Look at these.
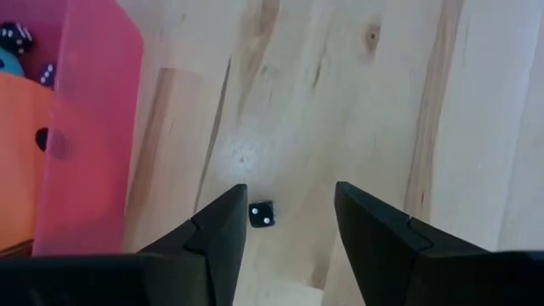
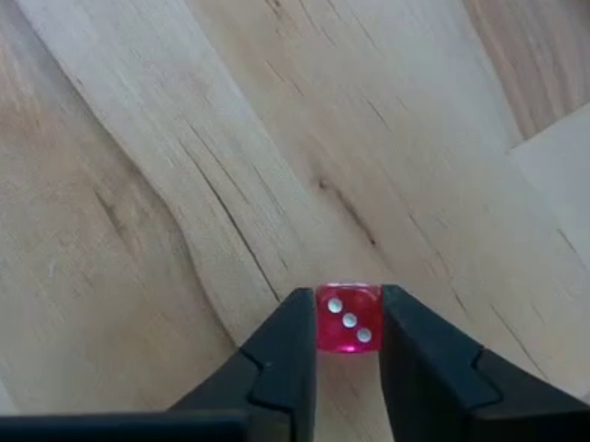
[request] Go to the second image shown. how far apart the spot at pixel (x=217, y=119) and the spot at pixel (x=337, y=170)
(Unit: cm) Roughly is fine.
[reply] ~3 cm
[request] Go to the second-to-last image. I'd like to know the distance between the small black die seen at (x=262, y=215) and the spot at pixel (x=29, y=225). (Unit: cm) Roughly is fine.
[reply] ~10 cm
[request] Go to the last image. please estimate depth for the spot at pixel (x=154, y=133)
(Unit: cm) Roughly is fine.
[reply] ~12 cm
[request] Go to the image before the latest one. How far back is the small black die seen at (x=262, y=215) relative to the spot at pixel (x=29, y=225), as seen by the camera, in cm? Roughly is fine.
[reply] ~4 cm
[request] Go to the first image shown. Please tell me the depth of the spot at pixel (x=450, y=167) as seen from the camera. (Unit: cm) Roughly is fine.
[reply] ~16 cm
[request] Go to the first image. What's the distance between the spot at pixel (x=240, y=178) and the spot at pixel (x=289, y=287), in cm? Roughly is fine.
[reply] ~7 cm
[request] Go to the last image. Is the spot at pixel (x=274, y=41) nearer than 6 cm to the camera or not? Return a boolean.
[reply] false
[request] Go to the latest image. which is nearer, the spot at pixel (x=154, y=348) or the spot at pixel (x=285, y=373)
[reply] the spot at pixel (x=285, y=373)
